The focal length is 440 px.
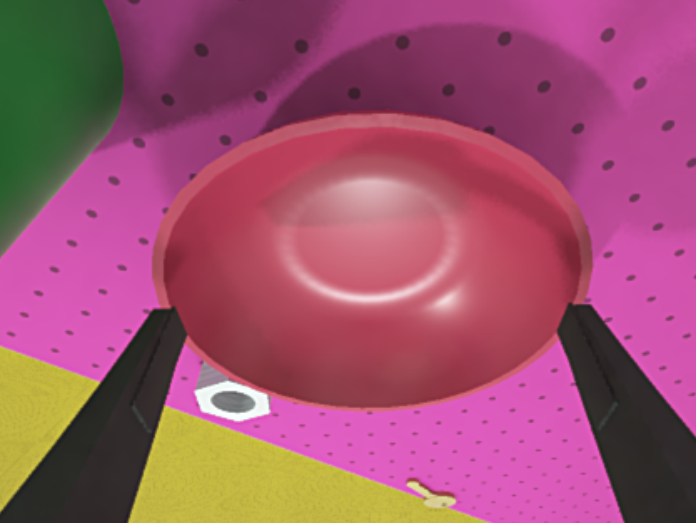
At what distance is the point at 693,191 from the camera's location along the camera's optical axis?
14.4 centimetres

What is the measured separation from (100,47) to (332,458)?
26.6 cm

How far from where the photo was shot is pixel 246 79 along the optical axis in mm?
121

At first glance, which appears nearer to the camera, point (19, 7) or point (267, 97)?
point (19, 7)

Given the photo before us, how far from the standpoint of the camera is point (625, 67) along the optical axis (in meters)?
0.116

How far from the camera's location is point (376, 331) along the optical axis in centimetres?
18.2

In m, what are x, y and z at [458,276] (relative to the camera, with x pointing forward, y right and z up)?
(0.165, 0.041, -0.005)

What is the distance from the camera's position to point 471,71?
11.8 cm

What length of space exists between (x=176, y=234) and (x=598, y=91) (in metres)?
0.123

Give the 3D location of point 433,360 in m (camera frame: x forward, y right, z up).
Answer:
(0.176, 0.034, -0.039)

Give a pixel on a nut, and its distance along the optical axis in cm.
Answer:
[229,400], 22.2 cm

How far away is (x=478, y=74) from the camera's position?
11.8 cm

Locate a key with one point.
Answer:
[431, 495]

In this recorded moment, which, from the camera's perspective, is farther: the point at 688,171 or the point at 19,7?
the point at 688,171

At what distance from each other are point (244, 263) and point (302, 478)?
282.3 centimetres

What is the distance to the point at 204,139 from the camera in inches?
5.30

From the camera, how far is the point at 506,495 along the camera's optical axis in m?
0.340

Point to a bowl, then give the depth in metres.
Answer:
(373, 261), 0.164 metres

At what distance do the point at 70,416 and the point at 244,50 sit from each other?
2.538 m
